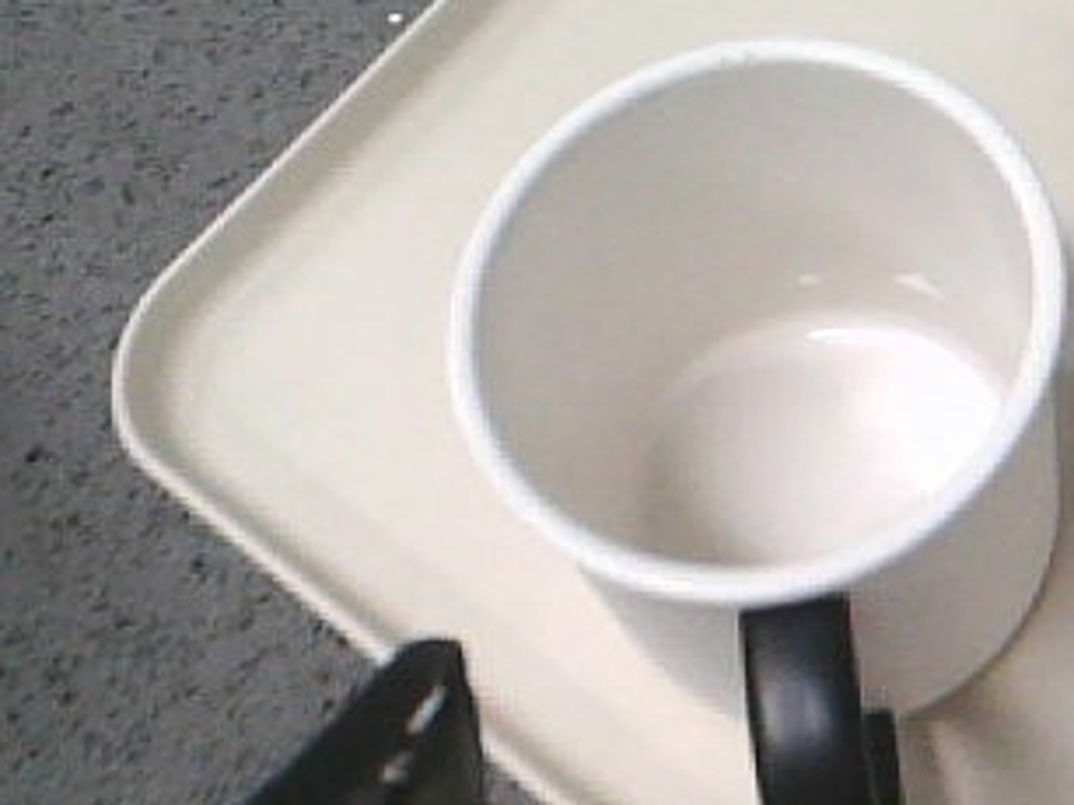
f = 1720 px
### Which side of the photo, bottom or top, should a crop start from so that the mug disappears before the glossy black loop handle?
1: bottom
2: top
2

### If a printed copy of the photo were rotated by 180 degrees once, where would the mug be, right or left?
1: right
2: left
2

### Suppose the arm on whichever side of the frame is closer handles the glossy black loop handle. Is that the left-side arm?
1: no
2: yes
1

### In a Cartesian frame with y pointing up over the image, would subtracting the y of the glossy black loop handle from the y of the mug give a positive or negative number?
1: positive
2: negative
1

